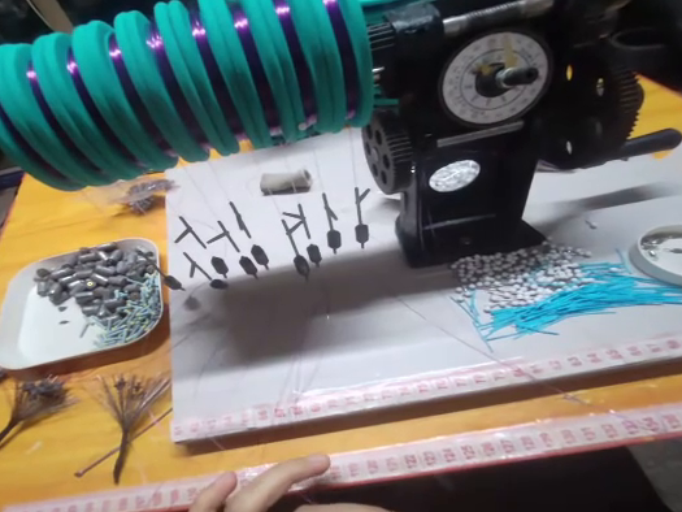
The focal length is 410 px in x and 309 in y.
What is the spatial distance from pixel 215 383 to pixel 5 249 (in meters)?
0.315

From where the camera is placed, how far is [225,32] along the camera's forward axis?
15.0cm

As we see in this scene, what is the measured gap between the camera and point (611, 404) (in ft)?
0.799

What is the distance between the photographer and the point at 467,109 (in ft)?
0.692

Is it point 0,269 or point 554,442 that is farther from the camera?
point 0,269

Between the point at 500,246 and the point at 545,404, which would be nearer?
the point at 545,404

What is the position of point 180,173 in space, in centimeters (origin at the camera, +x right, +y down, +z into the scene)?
(-16.5, -11.1, 40.4)

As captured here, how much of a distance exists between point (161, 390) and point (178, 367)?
0.027m

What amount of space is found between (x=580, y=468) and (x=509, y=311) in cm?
18.7

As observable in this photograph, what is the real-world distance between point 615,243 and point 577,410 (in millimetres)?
142

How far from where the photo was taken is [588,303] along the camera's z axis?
0.881ft

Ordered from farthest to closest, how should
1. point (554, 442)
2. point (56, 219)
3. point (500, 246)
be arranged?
point (56, 219) > point (500, 246) > point (554, 442)

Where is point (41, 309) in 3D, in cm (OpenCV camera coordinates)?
(-25.4, 6.0, 30.9)

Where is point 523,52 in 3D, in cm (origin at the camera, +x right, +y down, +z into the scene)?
(7.6, -11.8, 20.3)

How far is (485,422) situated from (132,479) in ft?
0.675

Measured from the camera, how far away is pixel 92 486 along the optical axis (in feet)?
0.705

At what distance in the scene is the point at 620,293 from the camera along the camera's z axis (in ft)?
0.897

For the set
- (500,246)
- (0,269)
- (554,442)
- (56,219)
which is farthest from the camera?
(56,219)

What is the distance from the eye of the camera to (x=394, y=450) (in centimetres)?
22.7

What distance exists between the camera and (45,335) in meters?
0.291

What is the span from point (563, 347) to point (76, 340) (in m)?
0.325

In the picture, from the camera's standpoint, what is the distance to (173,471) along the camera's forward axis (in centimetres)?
21.9
